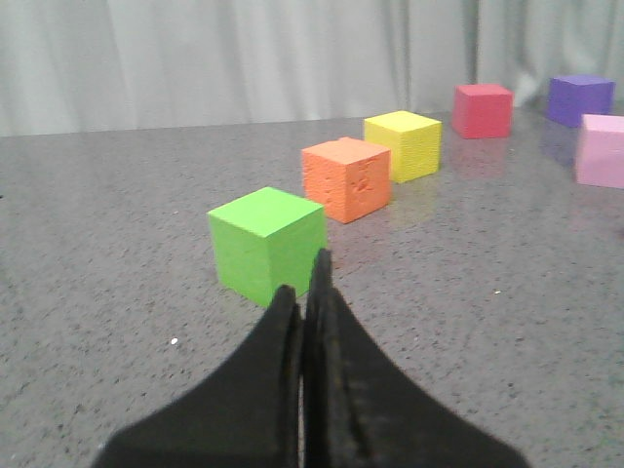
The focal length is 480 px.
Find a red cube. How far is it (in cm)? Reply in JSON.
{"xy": [484, 106], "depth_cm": 63.2}
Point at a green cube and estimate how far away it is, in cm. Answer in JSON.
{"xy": [269, 233], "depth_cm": 30.5}
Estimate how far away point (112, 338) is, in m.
0.312
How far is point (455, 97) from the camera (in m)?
0.678
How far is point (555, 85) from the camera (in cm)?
69.5
